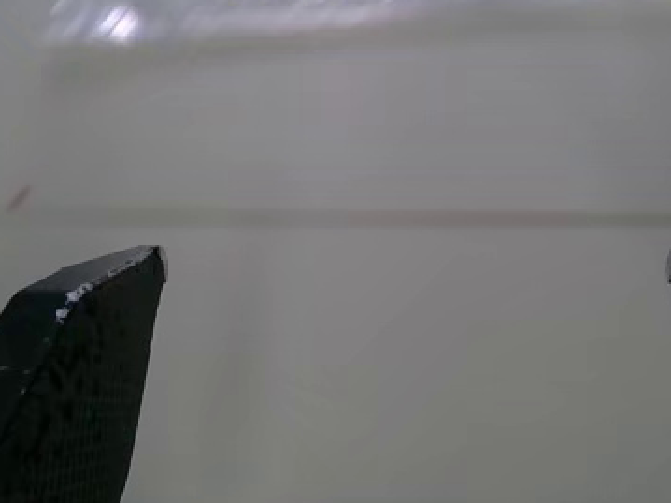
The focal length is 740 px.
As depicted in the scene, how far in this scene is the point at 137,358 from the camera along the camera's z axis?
89 mm

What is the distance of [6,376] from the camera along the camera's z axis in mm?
64

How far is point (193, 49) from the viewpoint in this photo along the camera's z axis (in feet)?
1.162

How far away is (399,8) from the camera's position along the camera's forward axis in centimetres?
34.7

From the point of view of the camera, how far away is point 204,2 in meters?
0.367

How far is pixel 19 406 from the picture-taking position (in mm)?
62

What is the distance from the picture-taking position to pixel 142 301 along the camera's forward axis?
0.300 feet

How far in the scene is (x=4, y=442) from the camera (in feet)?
0.194
